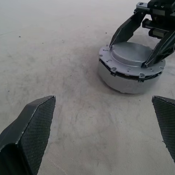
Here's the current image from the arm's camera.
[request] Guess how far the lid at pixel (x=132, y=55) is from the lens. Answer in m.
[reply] Approximately 0.174 metres
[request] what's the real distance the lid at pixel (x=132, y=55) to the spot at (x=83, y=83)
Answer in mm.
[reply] Approximately 72 millimetres
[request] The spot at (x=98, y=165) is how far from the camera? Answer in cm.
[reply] Approximately 12.2 centimetres
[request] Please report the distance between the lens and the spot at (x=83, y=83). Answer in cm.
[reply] Approximately 19.4 centimetres
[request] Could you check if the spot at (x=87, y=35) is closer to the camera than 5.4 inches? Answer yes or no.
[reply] No
